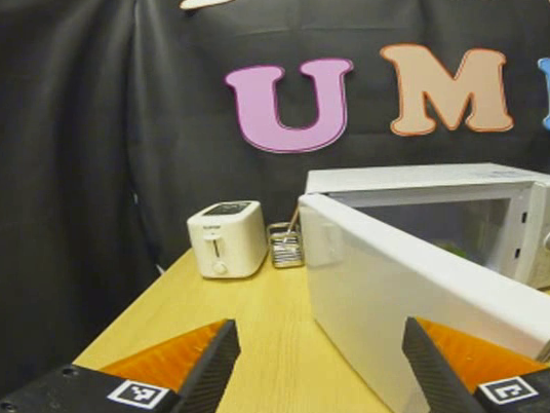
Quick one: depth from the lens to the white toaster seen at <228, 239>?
620 mm

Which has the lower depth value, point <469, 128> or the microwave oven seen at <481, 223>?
the microwave oven seen at <481, 223>

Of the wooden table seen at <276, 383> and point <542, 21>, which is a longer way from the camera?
point <542, 21>

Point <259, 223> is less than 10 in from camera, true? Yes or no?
no

